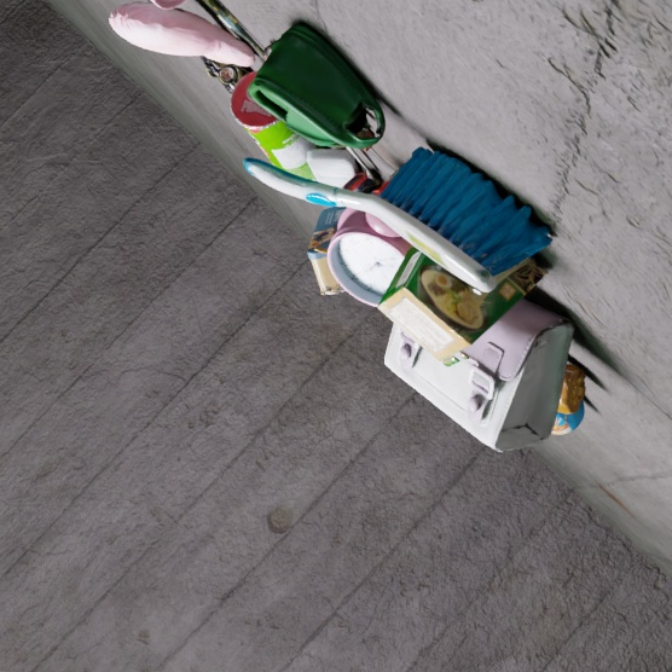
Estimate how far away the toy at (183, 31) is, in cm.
124.6
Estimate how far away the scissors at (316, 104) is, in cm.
119.0
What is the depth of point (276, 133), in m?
1.324
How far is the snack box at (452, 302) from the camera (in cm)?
99.3
